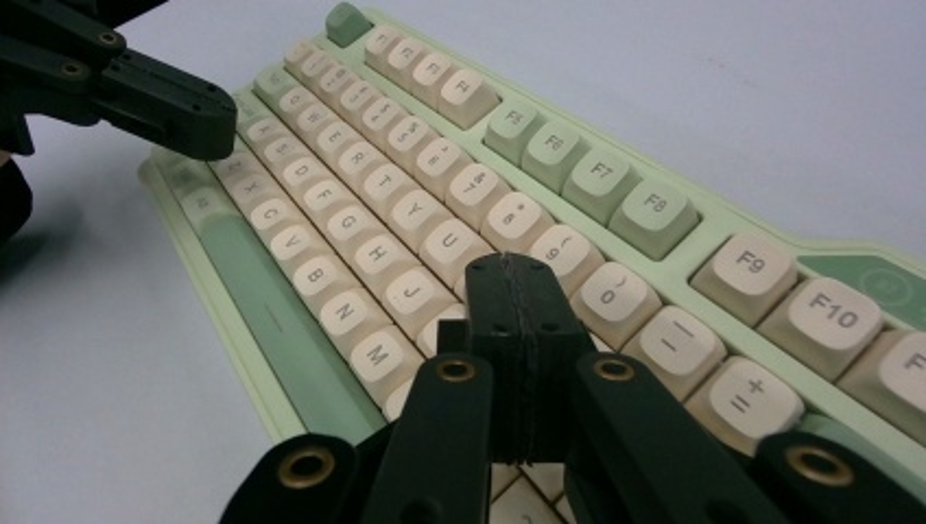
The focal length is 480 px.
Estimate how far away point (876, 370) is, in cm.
9.7
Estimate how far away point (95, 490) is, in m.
0.16
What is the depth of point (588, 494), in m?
0.06
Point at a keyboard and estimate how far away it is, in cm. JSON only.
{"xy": [407, 169], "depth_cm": 17.2}
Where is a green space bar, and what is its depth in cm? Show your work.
Pixel: (333, 402)
Opposite edges: (261, 347), (309, 313)
Size in the image = √((309 - 261)² + (347 - 313)²) = 59 px
Actual size ≈ 1.7 cm
Distance from the camera = focal length · actual size / size in the image = 480 · 1.7 / 59 = 13.8 cm
